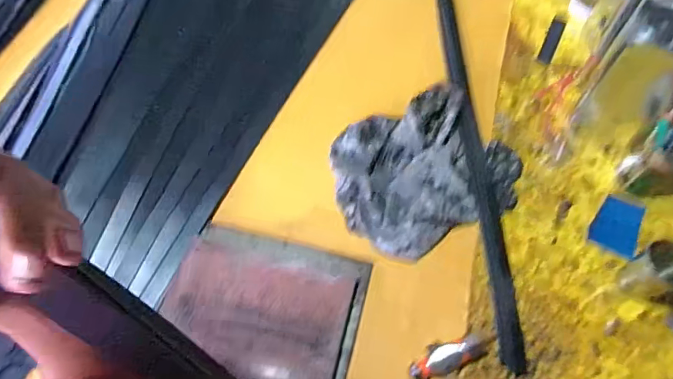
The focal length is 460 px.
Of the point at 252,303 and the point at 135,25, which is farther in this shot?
the point at 135,25

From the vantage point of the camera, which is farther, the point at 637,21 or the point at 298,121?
the point at 298,121

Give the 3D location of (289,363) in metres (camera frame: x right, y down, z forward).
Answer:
(-0.069, 0.253, 0.662)

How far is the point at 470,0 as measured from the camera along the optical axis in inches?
38.45

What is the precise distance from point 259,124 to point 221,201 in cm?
16.9

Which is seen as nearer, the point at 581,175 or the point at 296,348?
the point at 296,348

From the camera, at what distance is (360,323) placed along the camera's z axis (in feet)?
2.29

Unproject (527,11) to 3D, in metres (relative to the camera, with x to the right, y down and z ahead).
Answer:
(0.411, -0.381, 0.979)

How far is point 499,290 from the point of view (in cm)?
69.2

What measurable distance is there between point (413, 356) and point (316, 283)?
0.593 ft

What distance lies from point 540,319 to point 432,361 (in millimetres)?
188

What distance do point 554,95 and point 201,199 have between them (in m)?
0.68

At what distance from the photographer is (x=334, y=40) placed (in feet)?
3.06

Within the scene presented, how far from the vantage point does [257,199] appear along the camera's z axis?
79.8 centimetres

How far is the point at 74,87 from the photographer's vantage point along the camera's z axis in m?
0.80

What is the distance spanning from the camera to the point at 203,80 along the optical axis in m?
0.87

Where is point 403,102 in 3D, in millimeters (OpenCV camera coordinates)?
(131, -169, 886)

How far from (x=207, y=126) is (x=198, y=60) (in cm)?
14.6

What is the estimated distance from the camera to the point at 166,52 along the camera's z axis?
860mm

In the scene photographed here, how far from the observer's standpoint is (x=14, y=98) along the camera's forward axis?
83.3cm

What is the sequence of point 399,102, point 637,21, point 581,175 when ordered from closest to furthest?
point 637,21, point 581,175, point 399,102

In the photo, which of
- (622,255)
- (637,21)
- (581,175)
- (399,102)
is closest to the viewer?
(637,21)

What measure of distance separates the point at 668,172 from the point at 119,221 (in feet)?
2.80
